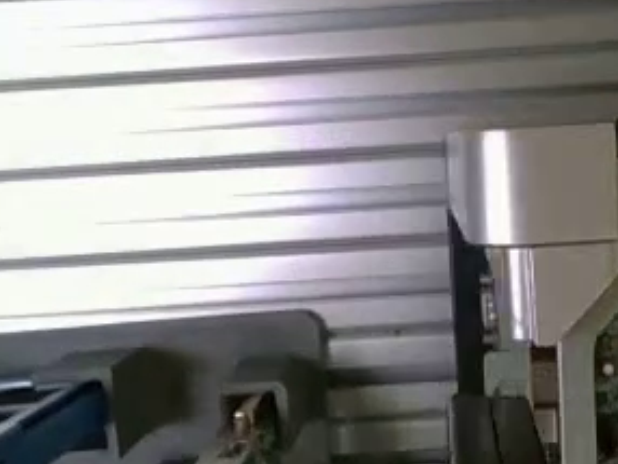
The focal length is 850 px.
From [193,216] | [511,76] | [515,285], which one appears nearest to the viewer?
[515,285]

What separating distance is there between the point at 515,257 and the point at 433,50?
0.588ft

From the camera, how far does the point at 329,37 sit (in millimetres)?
375

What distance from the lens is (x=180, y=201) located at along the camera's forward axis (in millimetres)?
390

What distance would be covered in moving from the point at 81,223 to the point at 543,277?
9.75 inches

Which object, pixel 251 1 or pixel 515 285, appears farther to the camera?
pixel 251 1

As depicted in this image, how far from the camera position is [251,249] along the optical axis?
0.388 meters

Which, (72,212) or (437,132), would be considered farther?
(72,212)

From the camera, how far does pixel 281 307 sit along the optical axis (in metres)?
0.389

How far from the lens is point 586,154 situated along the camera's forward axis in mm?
200

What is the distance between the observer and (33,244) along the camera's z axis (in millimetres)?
400

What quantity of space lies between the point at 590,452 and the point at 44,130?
278 millimetres

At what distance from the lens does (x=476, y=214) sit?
212 mm

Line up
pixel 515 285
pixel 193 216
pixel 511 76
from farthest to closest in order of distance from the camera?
pixel 193 216, pixel 511 76, pixel 515 285

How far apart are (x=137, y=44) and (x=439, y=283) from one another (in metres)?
0.172

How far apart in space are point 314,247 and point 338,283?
2.0 cm

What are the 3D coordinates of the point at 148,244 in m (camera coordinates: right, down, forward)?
(-0.071, 0.005, 0.394)

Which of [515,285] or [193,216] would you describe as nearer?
[515,285]

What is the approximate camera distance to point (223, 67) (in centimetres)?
38.2

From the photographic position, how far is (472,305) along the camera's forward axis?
14.08 inches

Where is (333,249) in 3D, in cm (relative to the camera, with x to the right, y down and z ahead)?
(1.2, 0.8, 38.4)

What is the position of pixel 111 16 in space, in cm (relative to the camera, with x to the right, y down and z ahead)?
(-8.7, -9.6, 38.6)

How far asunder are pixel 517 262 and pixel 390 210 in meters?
0.169
